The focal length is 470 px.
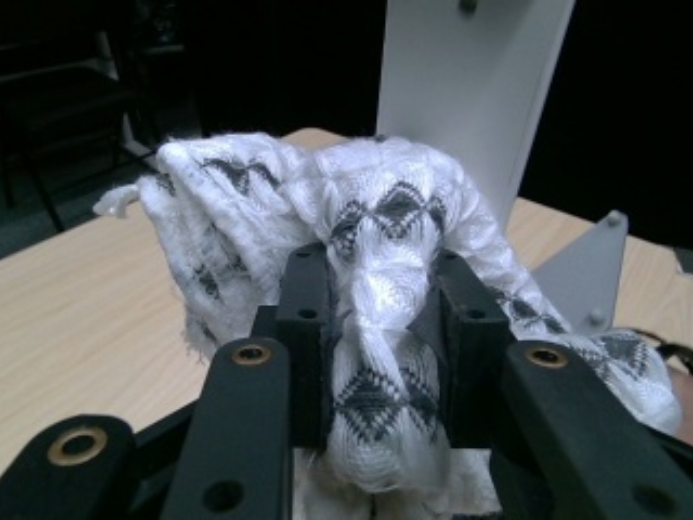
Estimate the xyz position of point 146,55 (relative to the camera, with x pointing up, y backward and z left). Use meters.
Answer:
(0.831, -1.876, 0.813)

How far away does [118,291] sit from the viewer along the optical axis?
1.411 feet

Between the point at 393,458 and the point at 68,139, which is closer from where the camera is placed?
the point at 393,458

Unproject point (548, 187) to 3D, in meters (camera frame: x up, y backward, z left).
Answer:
(0.166, -1.087, -0.463)

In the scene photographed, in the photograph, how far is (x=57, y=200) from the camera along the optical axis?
1.658 meters

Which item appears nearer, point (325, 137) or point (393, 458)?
point (393, 458)

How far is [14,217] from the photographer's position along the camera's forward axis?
1604 millimetres

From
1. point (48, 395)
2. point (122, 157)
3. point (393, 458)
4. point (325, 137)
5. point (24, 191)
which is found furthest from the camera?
point (122, 157)

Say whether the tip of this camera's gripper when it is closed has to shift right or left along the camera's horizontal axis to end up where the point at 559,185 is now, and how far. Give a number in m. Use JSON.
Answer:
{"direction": "right", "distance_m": 0.474}

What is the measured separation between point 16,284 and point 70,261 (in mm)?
51

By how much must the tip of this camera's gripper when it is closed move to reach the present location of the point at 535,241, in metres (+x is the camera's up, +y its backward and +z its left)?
(0.027, -0.401, -0.199)

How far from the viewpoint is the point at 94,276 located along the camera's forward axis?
446 millimetres

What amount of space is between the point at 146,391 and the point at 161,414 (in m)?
0.026

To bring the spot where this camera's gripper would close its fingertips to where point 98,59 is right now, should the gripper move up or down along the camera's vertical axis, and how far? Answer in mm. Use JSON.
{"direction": "up", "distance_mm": 799}

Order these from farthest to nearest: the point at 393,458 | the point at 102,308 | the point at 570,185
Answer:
the point at 570,185
the point at 102,308
the point at 393,458

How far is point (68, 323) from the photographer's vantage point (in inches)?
15.55

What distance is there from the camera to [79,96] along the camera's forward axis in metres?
1.421

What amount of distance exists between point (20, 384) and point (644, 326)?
0.510m

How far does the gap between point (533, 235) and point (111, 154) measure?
191.4 cm

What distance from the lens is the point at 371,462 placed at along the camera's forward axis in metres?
0.074

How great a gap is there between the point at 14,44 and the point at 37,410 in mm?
1252

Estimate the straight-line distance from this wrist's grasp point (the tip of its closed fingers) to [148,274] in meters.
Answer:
0.391

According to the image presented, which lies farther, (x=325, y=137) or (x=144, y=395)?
(x=325, y=137)

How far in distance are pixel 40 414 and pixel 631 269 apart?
53.6 centimetres

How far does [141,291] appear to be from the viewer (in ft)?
1.415

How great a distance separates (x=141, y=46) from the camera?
1.864m

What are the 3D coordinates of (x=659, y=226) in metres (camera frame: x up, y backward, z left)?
(0.071, -1.001, -0.658)
